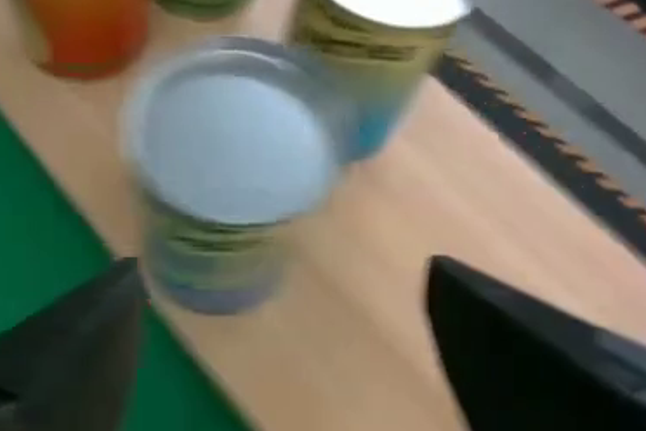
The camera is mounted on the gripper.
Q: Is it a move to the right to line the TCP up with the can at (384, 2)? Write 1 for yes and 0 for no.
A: 1
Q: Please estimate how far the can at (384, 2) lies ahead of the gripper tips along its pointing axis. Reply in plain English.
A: Looking down the gripper's axis, the fingertips are behind the can at (384, 2) by 116mm.
